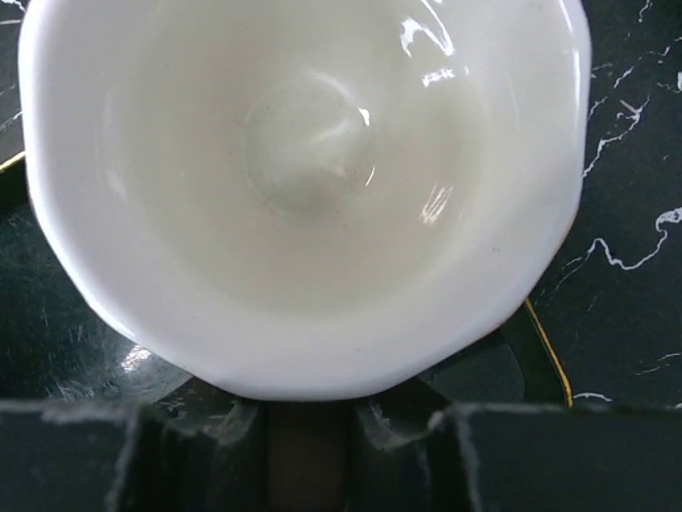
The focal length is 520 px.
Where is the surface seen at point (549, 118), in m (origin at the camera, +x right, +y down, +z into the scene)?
(0.035, -0.023, 0.088)

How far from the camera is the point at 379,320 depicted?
0.091m

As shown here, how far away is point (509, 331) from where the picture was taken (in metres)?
0.190

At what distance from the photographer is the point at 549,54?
0.086 m

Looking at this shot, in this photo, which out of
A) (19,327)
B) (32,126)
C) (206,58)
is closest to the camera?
(32,126)

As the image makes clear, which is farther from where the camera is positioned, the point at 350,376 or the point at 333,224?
the point at 333,224

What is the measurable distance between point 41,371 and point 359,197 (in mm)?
165

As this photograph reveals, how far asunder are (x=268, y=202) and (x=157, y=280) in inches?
1.35

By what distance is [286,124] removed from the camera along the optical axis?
113 millimetres

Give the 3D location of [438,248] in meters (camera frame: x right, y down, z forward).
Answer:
(0.018, -0.001, 0.096)

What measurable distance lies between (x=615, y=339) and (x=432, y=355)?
0.462 feet

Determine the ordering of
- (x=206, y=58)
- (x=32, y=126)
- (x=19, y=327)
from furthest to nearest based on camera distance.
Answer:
(x=19, y=327)
(x=206, y=58)
(x=32, y=126)

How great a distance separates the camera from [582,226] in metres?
0.191

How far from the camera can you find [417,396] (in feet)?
0.310

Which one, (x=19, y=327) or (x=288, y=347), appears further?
(x=19, y=327)

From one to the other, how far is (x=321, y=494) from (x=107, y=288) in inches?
2.16

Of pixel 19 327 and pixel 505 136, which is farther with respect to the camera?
pixel 19 327

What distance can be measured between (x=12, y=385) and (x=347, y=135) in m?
0.182

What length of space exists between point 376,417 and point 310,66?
7.3 centimetres

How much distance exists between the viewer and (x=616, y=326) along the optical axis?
0.646 ft

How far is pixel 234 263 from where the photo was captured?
0.098m

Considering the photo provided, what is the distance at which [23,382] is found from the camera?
203 mm

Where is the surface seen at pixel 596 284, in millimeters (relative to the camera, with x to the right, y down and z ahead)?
(94, 10, 195)
